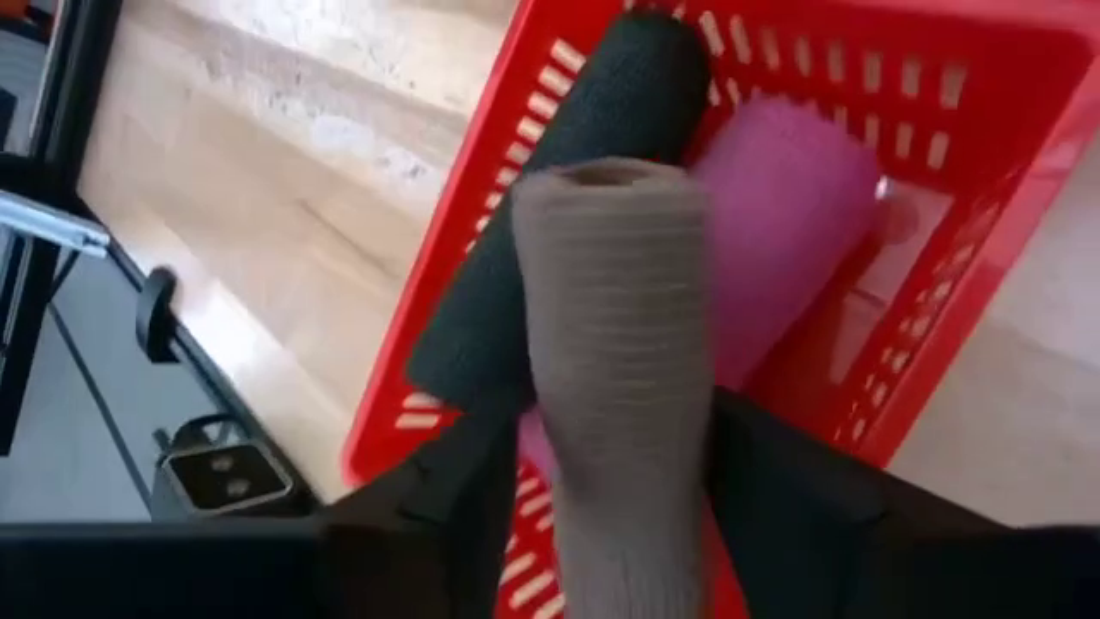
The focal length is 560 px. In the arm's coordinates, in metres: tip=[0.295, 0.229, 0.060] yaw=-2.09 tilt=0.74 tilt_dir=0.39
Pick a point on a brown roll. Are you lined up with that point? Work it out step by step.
Brown roll: at (614, 327)
Spot straight below the gripper: (606, 406)
Gap right in the image ≈ 0.016 m
Gap up in the image ≈ 0.015 m
Image right, in the arm's axes = (cos(yaw), sin(yaw)) = (cos(-2.09), sin(-2.09)) = (-0.496, -0.868)
Image up, in the arm's axes = (-sin(yaw), cos(yaw)) = (0.868, -0.496)
Move = gap right · image right + gap up · image up = 0.016 · (-0.496, -0.868) + 0.015 · (0.868, -0.496) = (0.005, -0.021) m
Goal = tip + move = (0.295, 0.229) + (0.005, -0.021) = (0.300, 0.208) m
Distance to move = √(0.005² + (-0.021)²) = 0.022 m
Lined up (within 0.02 m)? 0.022 ≥ 0.02, so no
